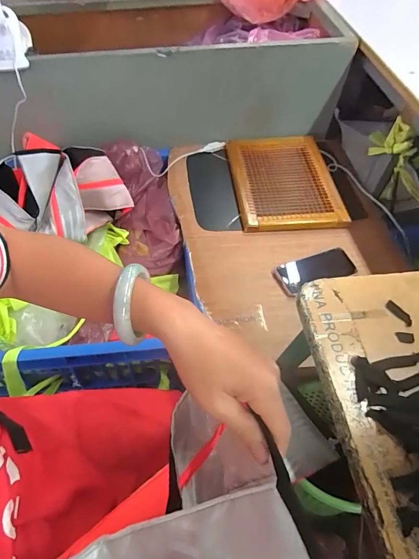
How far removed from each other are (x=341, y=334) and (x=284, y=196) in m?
0.549

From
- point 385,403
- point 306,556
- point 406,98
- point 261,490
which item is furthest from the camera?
point 406,98

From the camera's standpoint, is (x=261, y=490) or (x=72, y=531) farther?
(x=72, y=531)

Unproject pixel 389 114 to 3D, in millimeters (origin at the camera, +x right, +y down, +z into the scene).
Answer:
(623, -582, 1386)

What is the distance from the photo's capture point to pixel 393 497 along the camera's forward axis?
322 millimetres

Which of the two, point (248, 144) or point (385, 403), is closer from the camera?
point (385, 403)

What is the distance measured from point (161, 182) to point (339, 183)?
0.455 m

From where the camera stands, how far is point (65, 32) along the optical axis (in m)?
1.068

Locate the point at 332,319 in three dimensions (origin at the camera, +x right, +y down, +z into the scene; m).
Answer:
(0.138, 0.048, 0.429)

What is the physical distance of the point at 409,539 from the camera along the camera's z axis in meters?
0.305

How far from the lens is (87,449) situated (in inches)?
20.07

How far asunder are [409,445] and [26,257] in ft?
1.326

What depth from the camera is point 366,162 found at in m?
1.056

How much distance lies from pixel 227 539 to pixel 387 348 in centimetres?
26.1

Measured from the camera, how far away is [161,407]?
0.612 metres

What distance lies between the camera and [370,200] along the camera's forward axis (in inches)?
36.28

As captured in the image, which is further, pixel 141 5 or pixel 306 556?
pixel 141 5

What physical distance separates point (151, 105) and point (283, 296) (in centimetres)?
60.5

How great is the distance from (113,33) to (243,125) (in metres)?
0.493

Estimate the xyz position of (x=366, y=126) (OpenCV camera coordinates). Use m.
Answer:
(0.463, -0.461, 1.174)

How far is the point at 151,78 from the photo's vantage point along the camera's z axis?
2.864ft

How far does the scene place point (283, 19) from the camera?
3.563 feet

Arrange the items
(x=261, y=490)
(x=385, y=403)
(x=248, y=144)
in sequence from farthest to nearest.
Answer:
(x=248, y=144)
(x=385, y=403)
(x=261, y=490)
